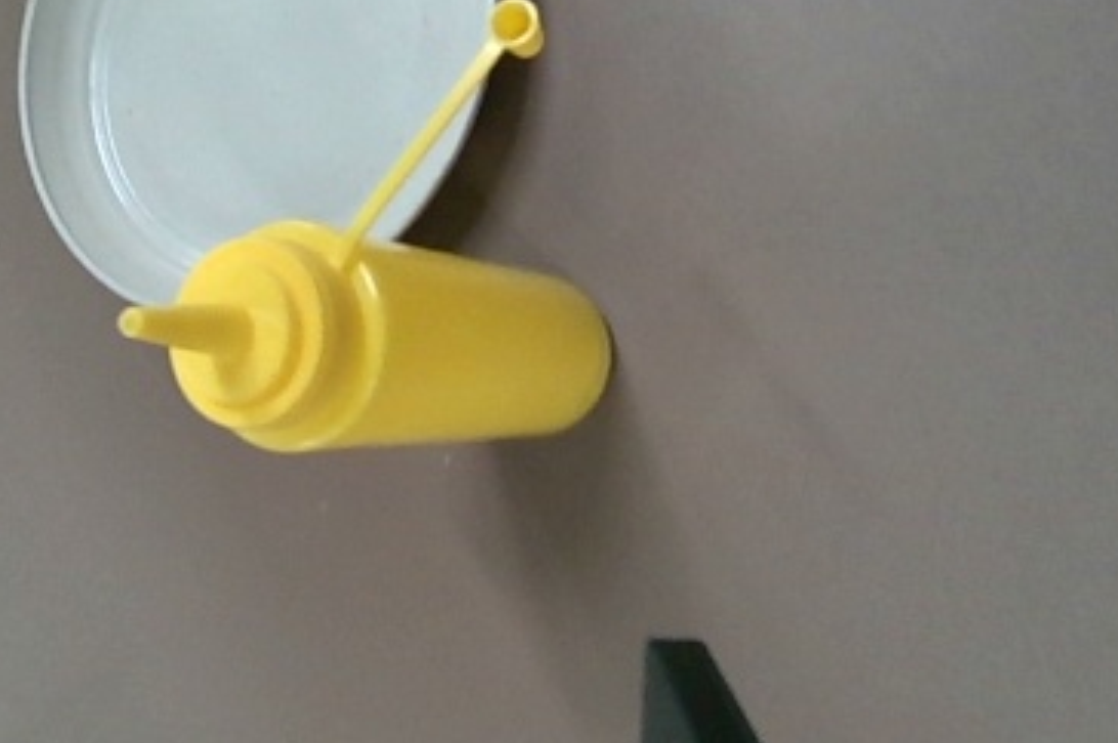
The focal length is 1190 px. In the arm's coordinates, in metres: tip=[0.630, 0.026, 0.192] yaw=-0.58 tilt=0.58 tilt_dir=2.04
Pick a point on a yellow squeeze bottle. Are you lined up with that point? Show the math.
Yellow squeeze bottle: at (311, 336)
Where the gripper would land: (685, 538)
Error right in the image ≈ -0.027 m
Error up in the image ≈ 0.049 m
Image right, in the arm's axes = (cos(yaw), sin(yaw)) = (cos(-0.58), sin(-0.58)) = (0.836, -0.548)
Image up, in the arm's axes = (-sin(yaw), cos(yaw)) = (0.548, 0.836)
Move = error right × image right + error up × image up = -0.027 × (0.836, -0.548) + 0.049 × (0.548, 0.836) = (0.004, 0.056) m
New position = tip + move = (0.630, 0.026) + (0.004, 0.056) = (0.634, 0.082) m
Distance to move = √(0.004² + 0.056²) = 0.056 m
Lined up (within 0.02 m)? 0.056 ≥ 0.02, so no
